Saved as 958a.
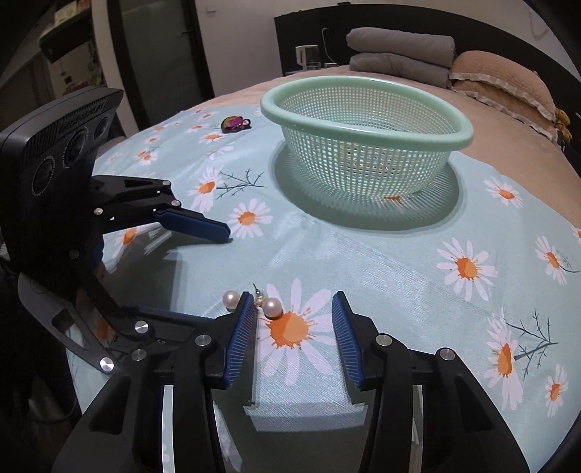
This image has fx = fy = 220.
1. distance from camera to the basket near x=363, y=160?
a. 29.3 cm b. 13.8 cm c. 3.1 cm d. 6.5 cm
b
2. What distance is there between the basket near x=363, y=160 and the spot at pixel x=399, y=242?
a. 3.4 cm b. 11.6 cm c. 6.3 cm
c
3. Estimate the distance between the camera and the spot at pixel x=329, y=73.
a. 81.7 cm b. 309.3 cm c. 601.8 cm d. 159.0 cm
a
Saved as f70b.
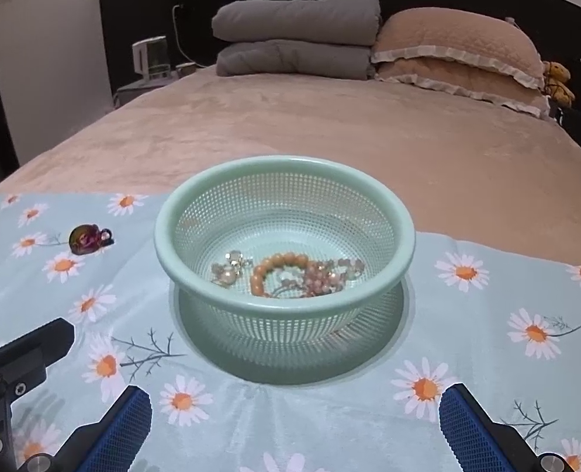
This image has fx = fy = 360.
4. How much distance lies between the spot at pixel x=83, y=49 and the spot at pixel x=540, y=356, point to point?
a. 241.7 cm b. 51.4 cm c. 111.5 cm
a
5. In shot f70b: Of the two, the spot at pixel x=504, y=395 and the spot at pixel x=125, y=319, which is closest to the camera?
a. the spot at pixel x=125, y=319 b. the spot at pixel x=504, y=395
b
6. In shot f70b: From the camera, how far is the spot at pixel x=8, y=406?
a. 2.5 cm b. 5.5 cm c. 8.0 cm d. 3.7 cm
c
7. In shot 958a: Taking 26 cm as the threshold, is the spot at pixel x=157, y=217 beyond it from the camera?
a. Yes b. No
b
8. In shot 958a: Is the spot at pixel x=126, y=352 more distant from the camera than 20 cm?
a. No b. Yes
a
